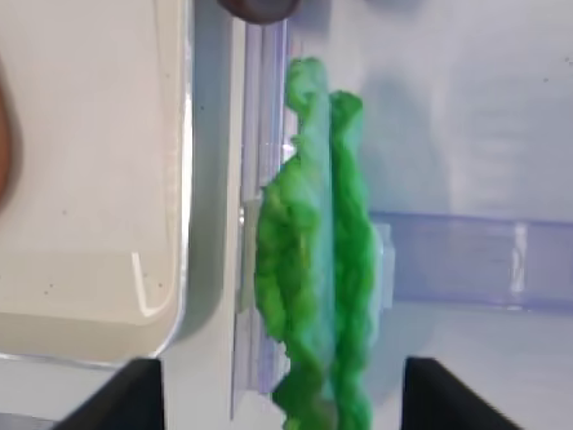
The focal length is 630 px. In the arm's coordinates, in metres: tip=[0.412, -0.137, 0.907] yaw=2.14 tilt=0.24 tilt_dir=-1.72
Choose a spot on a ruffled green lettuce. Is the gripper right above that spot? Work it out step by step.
Ruffled green lettuce: pixel (319, 276)
Where the gripper would land: (281, 398)
Offset right in the image ≈ 0.006 m
Offset up in the image ≈ 0.025 m
Image right, in the arm's axes = (cos(yaw), sin(yaw)) = (cos(2.14), sin(2.14)) = (-0.539, 0.842)
Image up, in the arm's axes = (-sin(yaw), cos(yaw)) = (-0.842, -0.539)
Move = offset right × image right + offset up × image up = 0.006 × (-0.539, 0.842) + 0.025 × (-0.842, -0.539) = (-0.024, -0.008) m
Goal = tip + move = (0.412, -0.137) + (-0.024, -0.008) = (0.388, -0.145) m
Distance to move = √((-0.024)² + (-0.008)²) = 0.025 m
Lined up (within 0.02 m)? 0.025 ≥ 0.02, so no
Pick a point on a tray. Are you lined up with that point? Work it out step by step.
Tray: pixel (170, 173)
Where the gripper would land: (281, 398)
Offset right in the image ≈ -0.067 m
Offset up in the image ≈ 0.034 m
Image right, in the arm's axes = (cos(yaw), sin(yaw)) = (cos(2.14), sin(2.14)) = (-0.539, 0.842)
Image up, in the arm's axes = (-sin(yaw), cos(yaw)) = (-0.842, -0.539)
Move = offset right × image right + offset up × image up = -0.067 × (-0.539, 0.842) + 0.034 × (-0.842, -0.539) = (0.007, -0.075) m
Goal = tip + move = (0.412, -0.137) + (0.007, -0.075) = (0.419, -0.212) m
Distance to move = √(0.007² + (-0.075)²) = 0.075 m
Lined up (within 0.02 m)? 0.075 ≥ 0.02, so no
